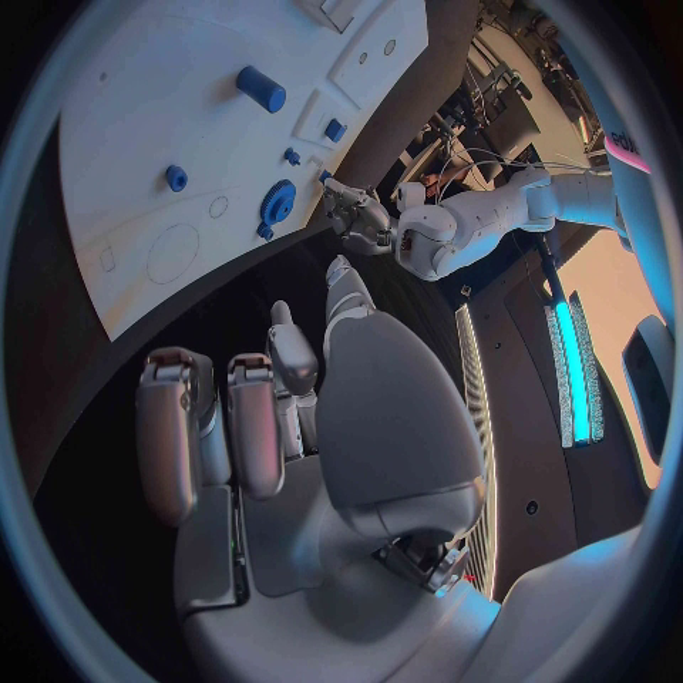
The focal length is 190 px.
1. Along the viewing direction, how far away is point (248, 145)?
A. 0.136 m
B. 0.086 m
A
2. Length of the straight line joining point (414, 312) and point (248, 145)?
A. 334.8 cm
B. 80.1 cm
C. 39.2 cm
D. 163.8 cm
D
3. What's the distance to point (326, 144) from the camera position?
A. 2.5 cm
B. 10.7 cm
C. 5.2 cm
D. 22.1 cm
D
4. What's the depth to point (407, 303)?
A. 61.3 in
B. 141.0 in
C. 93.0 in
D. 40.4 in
A
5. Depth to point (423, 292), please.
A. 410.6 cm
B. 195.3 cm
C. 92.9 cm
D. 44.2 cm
B
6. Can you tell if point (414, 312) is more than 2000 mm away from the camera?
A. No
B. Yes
A
